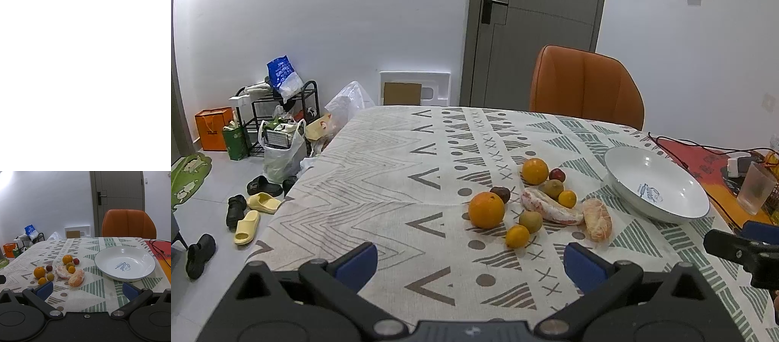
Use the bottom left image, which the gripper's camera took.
<question>Less than 12cm between the lens and the patterned tabletop at <92, 291>? Return a boolean.</question>
<answer>False</answer>
<question>Not the pixel distance, the real one: how far is the empty white bowl at <125, 264> from the chair at <129, 224>? Reply in plain English.</question>
<answer>A straight line from the empty white bowl at <125, 264> to the chair at <129, 224> would be 61.1cm long.</answer>
<question>Quick check: how far is the patterned tabletop at <92, 291> from the spot at pixel <80, 275>? Reply in plain English.</question>
<answer>distance from the patterned tabletop at <92, 291> to the spot at pixel <80, 275> is roughly 6.3cm</answer>
<question>Depth estimate for the empty white bowl at <125, 264>, please. Reply in plain English.</question>
<answer>The range from the camera to the empty white bowl at <125, 264> is 37.6cm.</answer>
<question>Depth to the chair at <129, 224>, please. Reply in plain English.</question>
<answer>The distance from the camera to the chair at <129, 224> is 85.0cm.</answer>
<question>Measure the straight-line distance from the spot at pixel <154, 273> to the spot at pixel <22, 276>. Reply in plain English.</question>
<answer>Between the spot at pixel <154, 273> and the spot at pixel <22, 276>, the distance is 48.4cm.</answer>
